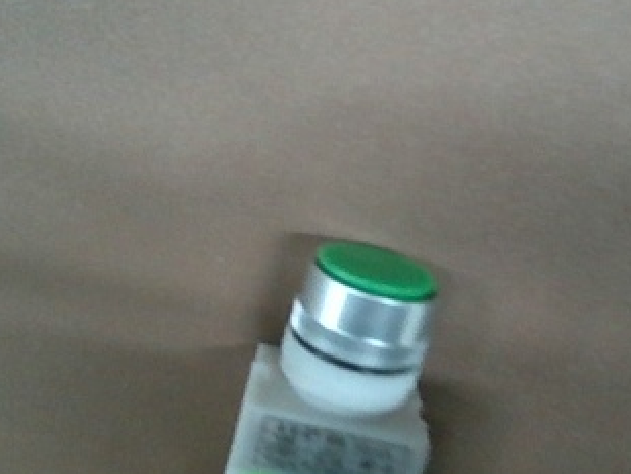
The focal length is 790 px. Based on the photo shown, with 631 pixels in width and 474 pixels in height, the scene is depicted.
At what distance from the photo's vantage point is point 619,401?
177 mm

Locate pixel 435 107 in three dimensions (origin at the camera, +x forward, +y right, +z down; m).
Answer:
(0.160, 0.025, -0.026)

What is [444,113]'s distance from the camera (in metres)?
0.16

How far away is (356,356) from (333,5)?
67mm

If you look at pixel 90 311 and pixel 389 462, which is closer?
pixel 389 462

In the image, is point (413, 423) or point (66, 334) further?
point (66, 334)

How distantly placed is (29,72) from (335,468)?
0.320 ft

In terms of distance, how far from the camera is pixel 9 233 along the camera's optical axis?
0.559ft

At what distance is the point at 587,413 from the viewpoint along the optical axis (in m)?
0.18

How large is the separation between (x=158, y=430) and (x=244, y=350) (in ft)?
0.09

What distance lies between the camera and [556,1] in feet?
0.50

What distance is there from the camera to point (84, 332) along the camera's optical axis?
0.579 feet

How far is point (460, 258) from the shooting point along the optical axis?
0.17m

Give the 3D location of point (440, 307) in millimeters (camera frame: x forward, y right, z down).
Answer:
(172, 28, 16)

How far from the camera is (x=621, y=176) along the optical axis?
0.16 meters

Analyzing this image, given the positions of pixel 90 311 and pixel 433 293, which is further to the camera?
pixel 90 311

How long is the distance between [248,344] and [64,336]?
1.56 inches
